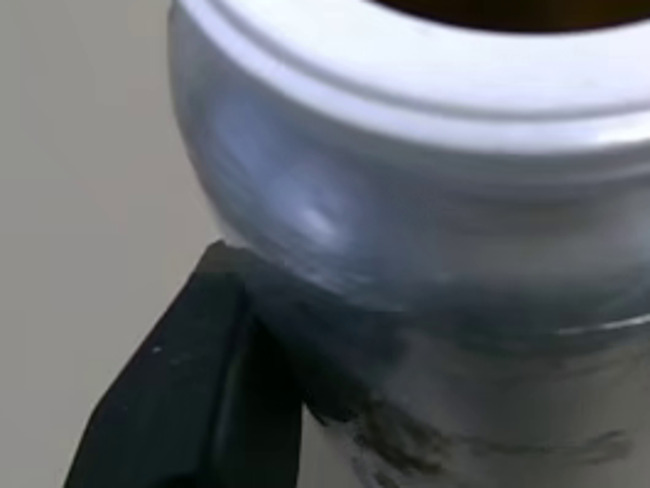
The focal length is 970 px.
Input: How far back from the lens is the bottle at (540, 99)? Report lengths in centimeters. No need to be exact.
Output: The depth is 5 centimeters.
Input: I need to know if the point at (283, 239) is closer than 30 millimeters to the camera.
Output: no
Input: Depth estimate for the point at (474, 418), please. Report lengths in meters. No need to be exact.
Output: The point at (474, 418) sits about 0.08 meters away.
